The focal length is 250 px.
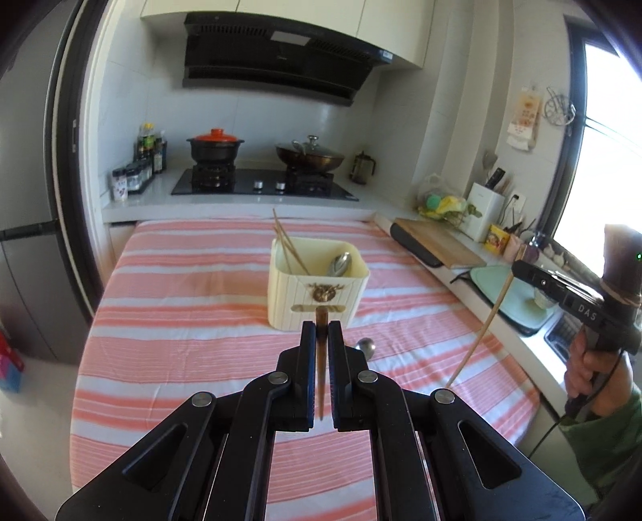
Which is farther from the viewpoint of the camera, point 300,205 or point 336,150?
point 336,150

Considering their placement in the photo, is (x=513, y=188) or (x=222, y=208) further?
(x=513, y=188)

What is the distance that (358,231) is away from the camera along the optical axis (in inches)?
34.87

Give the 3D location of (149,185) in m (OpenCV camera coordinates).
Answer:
(-0.677, -0.320, 0.789)

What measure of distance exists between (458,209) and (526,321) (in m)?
0.608

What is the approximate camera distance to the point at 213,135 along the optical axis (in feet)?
2.746

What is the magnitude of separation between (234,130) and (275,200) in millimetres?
605

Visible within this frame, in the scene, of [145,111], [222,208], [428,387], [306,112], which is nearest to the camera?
[428,387]

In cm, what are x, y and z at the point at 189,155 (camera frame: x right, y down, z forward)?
(-66.6, -56.7, 106.4)

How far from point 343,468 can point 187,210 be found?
0.773 metres

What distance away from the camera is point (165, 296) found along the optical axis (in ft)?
1.382

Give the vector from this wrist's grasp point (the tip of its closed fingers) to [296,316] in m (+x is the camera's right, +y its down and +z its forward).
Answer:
(-0.037, 0.053, 0.285)

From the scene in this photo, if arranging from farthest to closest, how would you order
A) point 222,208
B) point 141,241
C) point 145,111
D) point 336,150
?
point 336,150, point 145,111, point 222,208, point 141,241

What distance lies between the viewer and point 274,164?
1.276 m

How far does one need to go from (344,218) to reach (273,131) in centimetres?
67.7

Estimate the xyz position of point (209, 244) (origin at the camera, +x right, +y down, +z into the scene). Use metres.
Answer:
(-0.290, -0.056, 0.613)

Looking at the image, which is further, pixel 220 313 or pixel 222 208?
pixel 222 208

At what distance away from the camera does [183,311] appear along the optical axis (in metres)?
0.405

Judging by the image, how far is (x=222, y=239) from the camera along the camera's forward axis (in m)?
0.651

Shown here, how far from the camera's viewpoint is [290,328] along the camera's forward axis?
42.9cm

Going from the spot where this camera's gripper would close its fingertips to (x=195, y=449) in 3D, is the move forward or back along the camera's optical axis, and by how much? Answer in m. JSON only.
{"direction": "back", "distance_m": 0.092}

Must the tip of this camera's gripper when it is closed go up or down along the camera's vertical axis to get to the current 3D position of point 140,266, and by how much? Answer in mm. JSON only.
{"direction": "up", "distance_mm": 33}

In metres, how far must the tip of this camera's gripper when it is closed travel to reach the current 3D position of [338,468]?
0.249

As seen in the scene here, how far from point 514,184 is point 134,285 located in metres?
1.435

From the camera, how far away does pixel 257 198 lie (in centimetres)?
82.3

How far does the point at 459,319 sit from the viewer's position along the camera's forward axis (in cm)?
54.6

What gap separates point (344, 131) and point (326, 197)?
606 mm
